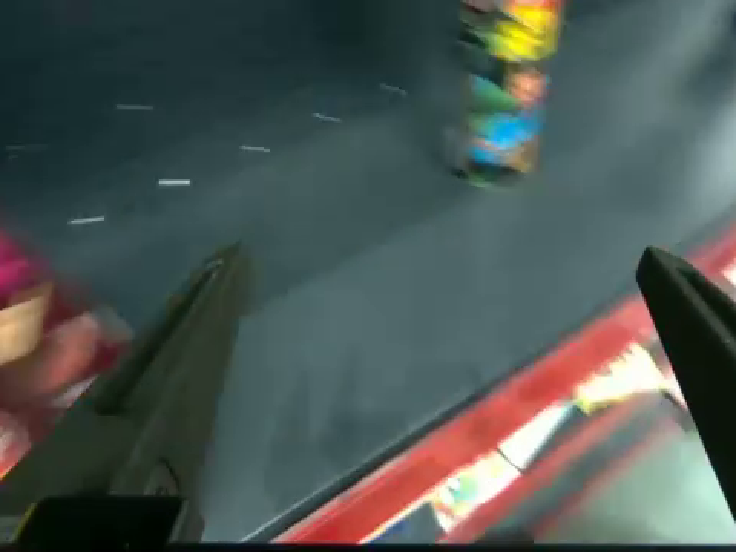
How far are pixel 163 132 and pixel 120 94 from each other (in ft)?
0.215

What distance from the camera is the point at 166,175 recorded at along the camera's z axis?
0.455 m

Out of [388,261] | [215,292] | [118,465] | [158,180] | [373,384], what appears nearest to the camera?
[118,465]

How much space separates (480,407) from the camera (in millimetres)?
302

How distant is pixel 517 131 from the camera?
36.7 cm

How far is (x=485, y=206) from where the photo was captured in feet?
1.319

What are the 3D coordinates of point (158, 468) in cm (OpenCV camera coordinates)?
(-3.3, 3.0, 8.1)

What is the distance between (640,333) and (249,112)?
0.397m

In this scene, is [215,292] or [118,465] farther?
[215,292]

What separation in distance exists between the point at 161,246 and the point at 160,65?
0.704 feet

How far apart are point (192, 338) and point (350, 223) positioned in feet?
1.032

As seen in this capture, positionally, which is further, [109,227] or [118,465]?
[109,227]

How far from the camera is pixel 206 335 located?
0.102m

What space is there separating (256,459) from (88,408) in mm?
231

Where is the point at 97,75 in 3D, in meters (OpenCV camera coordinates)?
(-0.249, -0.185, 0.488)

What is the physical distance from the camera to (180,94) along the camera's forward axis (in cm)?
51.7

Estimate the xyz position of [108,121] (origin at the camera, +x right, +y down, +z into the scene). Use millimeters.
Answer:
(-244, -145, 498)

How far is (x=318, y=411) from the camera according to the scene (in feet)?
1.015

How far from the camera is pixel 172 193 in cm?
44.2

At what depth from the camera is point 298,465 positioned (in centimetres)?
29.1

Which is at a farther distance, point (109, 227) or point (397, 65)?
point (397, 65)

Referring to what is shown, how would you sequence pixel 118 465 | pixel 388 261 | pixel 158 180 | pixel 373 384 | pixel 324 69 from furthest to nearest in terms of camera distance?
pixel 324 69
pixel 158 180
pixel 388 261
pixel 373 384
pixel 118 465

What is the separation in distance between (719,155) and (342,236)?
1.086ft
